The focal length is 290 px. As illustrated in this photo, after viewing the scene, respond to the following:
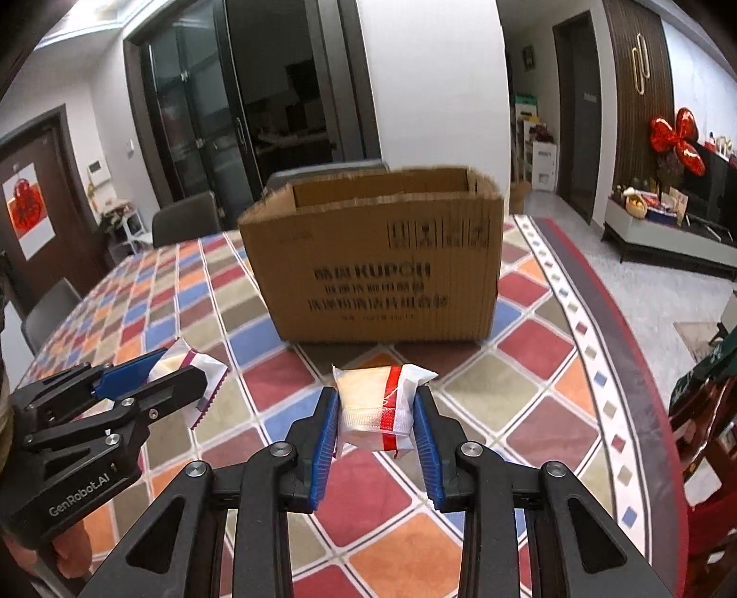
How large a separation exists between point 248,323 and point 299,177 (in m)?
0.488

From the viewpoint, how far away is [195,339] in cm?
36.2

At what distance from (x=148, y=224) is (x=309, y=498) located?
2401mm

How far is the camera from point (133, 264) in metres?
0.763

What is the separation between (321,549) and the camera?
0.476 feet

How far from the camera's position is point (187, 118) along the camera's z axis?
1.269m

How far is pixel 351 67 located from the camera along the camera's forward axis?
0.979 m

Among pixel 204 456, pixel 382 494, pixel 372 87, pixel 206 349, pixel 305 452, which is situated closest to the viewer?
pixel 305 452

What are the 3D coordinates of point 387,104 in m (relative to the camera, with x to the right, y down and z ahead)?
(0.076, -0.845, 1.048)

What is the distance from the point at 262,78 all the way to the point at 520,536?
13.256ft

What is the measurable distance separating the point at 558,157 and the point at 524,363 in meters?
3.373

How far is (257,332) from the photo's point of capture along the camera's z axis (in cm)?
35.2

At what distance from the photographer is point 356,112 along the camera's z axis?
117.0 centimetres

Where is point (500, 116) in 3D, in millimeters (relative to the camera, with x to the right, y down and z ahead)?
(556, -795, 973)

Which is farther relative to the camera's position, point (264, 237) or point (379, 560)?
point (264, 237)

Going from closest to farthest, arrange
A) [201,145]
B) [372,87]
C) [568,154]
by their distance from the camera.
[372,87] → [201,145] → [568,154]

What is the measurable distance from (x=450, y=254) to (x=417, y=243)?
29 mm

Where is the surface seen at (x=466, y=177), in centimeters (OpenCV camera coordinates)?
(11.6, -14.6, 31.2)

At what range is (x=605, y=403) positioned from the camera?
0.616 ft

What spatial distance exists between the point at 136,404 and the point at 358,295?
204 mm

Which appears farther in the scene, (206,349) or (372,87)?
(372,87)

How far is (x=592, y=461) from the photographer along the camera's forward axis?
0.152 meters

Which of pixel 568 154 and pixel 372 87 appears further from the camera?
pixel 568 154
